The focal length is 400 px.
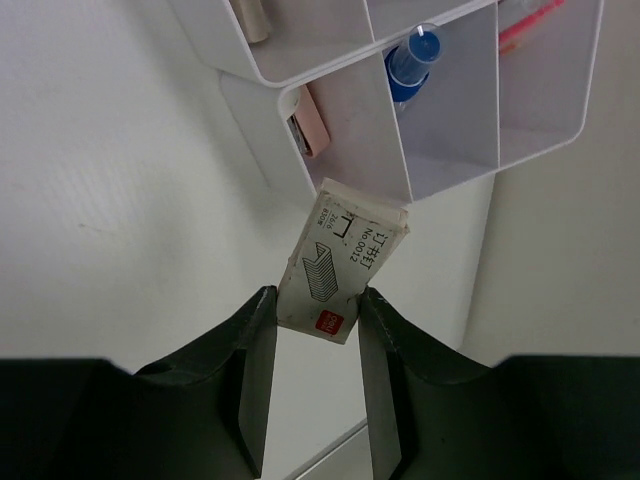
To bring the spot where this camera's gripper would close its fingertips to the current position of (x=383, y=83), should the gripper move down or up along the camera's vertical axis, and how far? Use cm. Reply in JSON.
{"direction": "up", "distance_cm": 9.3}

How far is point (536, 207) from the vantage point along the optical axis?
0.431m

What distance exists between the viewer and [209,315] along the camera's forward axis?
296mm

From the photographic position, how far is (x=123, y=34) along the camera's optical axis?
19.0 cm

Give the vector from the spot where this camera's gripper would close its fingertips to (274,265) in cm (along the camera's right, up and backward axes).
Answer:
(-3.3, -0.1, -16.4)

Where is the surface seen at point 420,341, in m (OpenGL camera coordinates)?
(0.024, -0.023, -0.089)

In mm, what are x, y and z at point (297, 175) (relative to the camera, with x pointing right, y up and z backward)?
(-10, 34, -215)

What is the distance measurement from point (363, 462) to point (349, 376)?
22.1 cm

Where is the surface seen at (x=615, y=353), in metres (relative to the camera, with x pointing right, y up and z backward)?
(0.318, -0.122, -0.414)

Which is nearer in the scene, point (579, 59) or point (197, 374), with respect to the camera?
point (197, 374)

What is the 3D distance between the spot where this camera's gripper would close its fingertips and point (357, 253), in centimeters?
3.1

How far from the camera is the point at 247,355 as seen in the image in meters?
0.087

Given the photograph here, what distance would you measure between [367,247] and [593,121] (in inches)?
13.67

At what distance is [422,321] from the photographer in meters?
0.499

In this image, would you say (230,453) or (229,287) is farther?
(229,287)

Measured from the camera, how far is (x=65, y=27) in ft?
0.579

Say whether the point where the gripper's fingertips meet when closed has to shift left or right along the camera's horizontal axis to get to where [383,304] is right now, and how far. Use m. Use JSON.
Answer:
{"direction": "right", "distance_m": 0.020}

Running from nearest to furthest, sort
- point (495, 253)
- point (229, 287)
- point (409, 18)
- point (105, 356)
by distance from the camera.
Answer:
point (409, 18), point (105, 356), point (229, 287), point (495, 253)

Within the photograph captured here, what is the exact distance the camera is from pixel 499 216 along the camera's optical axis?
0.475m

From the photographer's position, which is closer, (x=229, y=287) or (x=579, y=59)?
(x=579, y=59)

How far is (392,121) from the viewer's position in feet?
0.645

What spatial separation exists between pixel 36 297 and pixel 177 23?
0.168 m

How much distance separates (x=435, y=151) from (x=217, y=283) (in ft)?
0.579

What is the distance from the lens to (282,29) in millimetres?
207

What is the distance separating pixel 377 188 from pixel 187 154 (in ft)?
0.383

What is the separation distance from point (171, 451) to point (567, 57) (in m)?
0.250

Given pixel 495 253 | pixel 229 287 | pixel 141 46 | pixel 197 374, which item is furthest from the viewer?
pixel 495 253
